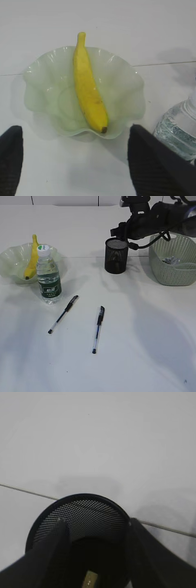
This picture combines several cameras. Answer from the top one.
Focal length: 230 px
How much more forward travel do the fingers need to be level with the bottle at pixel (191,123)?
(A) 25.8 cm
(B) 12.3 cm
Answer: B
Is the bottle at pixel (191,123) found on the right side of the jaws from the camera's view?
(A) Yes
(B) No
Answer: A
